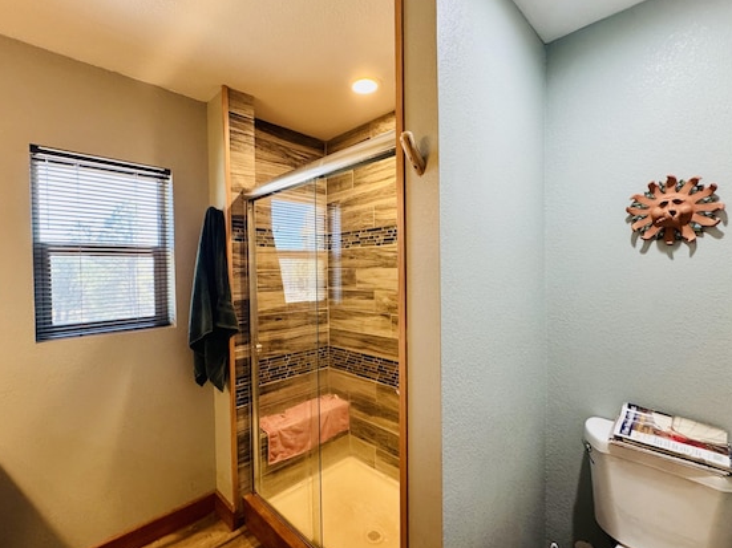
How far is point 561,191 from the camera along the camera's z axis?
1.50 metres

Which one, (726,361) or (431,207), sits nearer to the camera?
(431,207)

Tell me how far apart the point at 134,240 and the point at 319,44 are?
128 cm

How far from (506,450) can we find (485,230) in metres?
0.80

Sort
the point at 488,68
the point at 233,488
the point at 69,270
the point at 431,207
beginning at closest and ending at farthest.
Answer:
the point at 431,207
the point at 488,68
the point at 69,270
the point at 233,488

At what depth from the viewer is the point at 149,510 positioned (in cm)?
165

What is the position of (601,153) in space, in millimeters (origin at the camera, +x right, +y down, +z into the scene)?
(924, -479, 1404)

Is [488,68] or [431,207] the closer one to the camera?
[431,207]

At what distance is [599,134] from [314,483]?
2177 millimetres

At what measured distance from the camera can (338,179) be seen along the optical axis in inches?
68.0

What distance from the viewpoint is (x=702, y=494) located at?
1094mm

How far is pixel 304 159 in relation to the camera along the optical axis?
237 centimetres

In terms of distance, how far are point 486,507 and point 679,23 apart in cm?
178

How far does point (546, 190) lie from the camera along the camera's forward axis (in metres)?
1.53

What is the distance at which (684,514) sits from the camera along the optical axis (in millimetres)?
1123

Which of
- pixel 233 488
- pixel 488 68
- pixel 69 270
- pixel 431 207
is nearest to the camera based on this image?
pixel 431 207

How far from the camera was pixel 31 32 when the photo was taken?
1272mm

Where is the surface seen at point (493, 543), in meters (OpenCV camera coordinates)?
(0.42, 0.91, 1.15)

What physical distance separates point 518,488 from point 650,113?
1.48 m

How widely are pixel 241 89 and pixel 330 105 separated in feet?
1.64

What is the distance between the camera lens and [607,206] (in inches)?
55.0

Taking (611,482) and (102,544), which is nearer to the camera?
(611,482)

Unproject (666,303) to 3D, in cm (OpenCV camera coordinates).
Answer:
(107, 11, 128)
